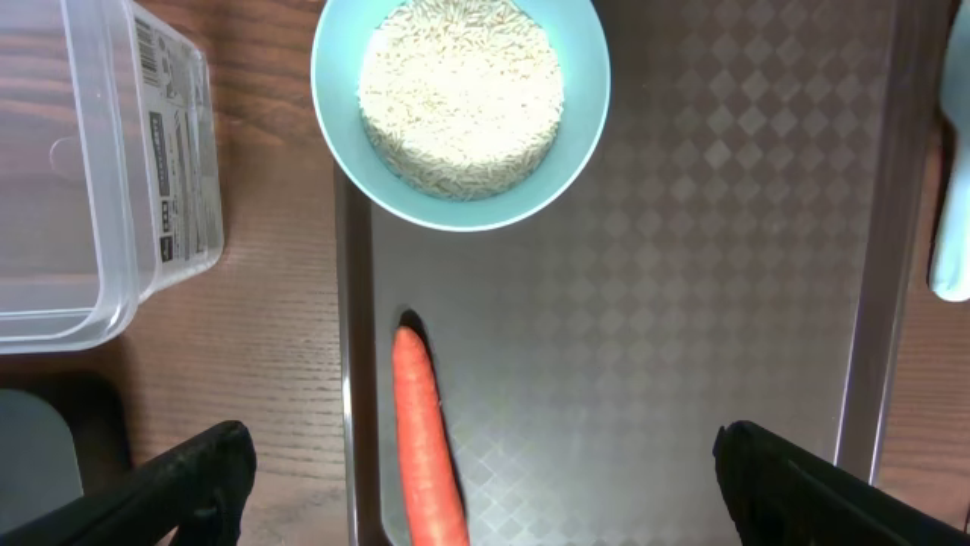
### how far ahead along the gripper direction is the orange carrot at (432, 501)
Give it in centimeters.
Roughly 10.3 cm

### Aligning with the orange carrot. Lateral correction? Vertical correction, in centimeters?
2.8 cm to the left, 14.2 cm down

